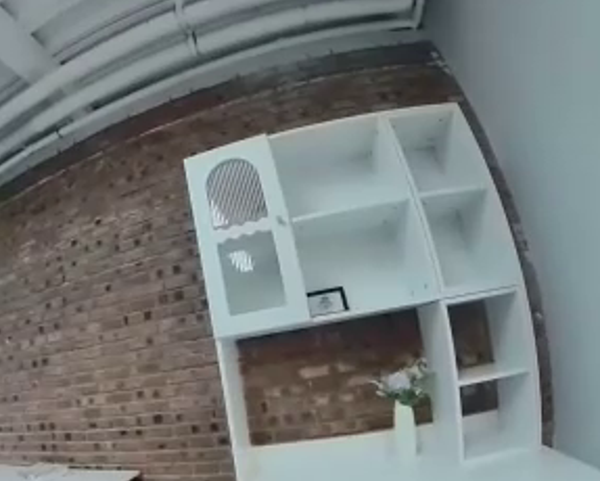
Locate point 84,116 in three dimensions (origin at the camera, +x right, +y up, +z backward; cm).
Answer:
(-102.2, 70.7, -138.7)

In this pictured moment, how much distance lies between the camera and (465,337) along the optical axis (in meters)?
1.21

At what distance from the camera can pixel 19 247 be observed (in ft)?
4.36

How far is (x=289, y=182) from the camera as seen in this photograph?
1.32 m

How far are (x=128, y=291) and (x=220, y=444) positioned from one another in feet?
2.60

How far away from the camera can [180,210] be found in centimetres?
137.8

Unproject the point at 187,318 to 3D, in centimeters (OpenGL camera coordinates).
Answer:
(-45.9, -31.5, -122.4)

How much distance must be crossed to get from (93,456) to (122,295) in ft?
2.64

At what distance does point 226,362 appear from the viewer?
928 millimetres

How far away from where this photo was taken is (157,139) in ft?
4.94

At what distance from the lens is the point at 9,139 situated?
1244 mm

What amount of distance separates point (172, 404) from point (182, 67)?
5.083ft

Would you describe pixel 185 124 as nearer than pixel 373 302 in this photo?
No

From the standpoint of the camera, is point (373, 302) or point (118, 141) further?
point (118, 141)

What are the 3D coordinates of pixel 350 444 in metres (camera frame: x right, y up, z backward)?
(0.223, -0.706, -1.014)

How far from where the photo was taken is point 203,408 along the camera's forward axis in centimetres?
110.6

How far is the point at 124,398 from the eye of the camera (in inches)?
43.25

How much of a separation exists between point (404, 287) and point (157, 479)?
128.8 cm

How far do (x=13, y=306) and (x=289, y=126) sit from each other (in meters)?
1.70

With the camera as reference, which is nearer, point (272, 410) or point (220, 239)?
point (220, 239)

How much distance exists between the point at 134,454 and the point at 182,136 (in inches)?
60.17
